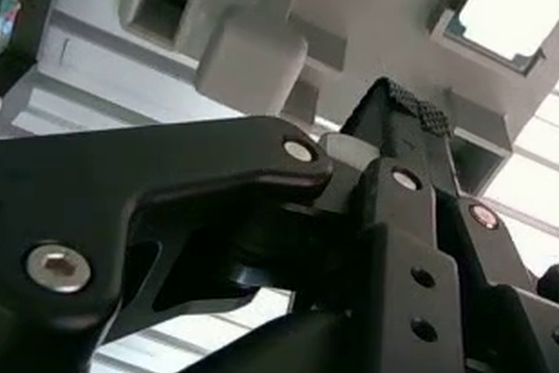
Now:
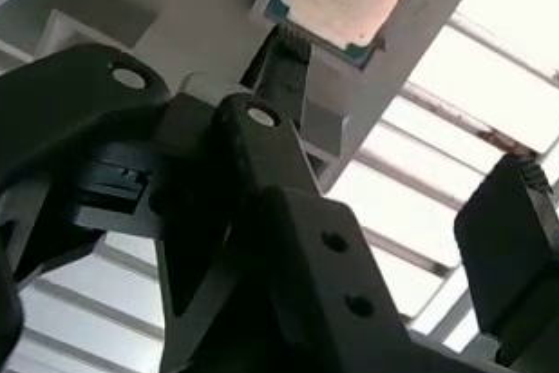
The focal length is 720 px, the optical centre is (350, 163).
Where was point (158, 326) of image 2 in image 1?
hidden
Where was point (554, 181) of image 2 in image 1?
out of view
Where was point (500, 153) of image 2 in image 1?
out of view
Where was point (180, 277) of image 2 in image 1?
on the gripper
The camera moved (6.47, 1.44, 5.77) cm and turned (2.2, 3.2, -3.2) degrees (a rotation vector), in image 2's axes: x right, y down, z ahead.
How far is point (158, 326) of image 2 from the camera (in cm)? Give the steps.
In image 1: hidden, so can't triangulate
Estimated depth ~ 40.9 cm
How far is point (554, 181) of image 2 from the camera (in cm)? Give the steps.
In image 1: out of view, so can't triangulate
Estimated depth ~ 35.3 cm
